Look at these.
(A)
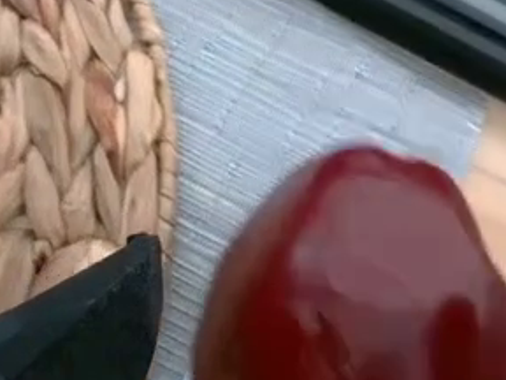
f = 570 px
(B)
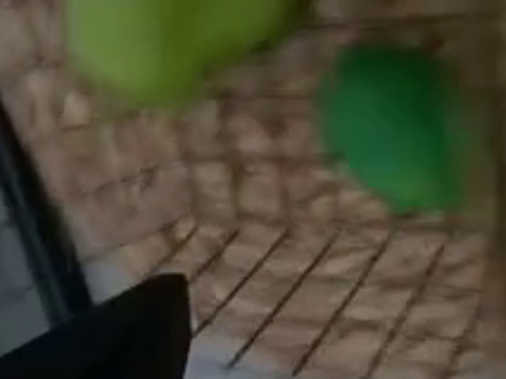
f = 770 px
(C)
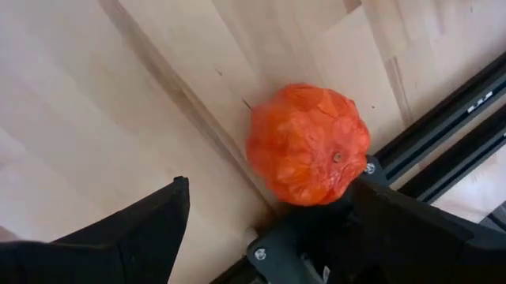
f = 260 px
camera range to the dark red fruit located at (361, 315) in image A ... 11.7 centimeters.
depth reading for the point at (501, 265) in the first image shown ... 19.6 centimeters.
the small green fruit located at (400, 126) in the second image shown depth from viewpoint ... 25.6 centimeters.
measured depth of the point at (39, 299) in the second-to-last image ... 46.2 centimeters.
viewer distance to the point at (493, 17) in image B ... 27.0 centimeters.
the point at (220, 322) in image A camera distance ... 13.4 centimeters.
